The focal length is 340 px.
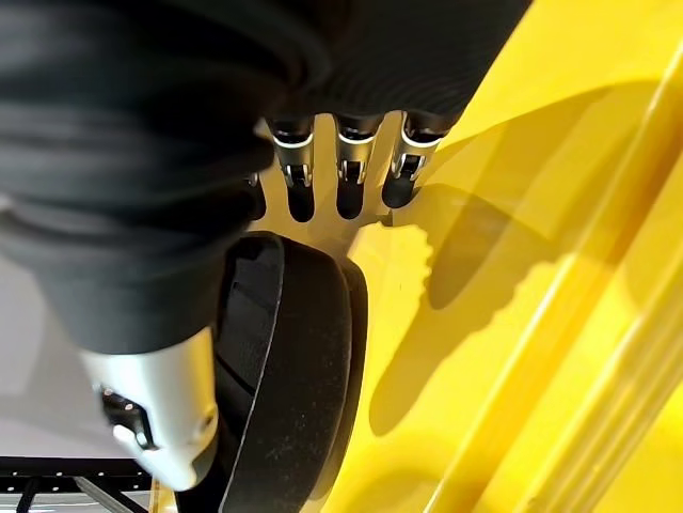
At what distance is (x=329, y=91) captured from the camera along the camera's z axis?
81 mm

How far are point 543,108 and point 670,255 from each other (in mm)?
91

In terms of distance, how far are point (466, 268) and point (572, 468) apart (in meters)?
0.087

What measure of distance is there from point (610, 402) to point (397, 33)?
0.128 metres

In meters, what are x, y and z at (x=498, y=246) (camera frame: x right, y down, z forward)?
(0.081, -0.012, 0.159)

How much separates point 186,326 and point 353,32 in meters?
0.072

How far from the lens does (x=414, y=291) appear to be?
189 millimetres

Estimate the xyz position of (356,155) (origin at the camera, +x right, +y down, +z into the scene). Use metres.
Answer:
(0.014, -0.051, 0.145)

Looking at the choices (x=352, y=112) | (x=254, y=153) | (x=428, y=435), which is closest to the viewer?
(x=254, y=153)

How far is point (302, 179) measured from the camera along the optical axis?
0.157 m

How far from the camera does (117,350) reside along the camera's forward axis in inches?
2.80

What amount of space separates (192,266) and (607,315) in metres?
0.134

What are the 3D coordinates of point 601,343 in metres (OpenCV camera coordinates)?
(0.094, 0.024, 0.115)

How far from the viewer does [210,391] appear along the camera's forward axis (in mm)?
104

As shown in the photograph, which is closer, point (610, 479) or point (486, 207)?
point (610, 479)

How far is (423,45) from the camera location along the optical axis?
0.257ft

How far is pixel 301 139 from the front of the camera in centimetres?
13.6

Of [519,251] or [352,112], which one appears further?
[519,251]

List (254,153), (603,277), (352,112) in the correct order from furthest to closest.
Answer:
(603,277)
(352,112)
(254,153)

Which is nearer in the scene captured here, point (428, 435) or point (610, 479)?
point (610, 479)

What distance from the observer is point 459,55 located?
3.27 inches

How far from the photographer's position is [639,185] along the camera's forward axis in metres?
0.112

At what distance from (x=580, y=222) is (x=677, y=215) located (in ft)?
0.095
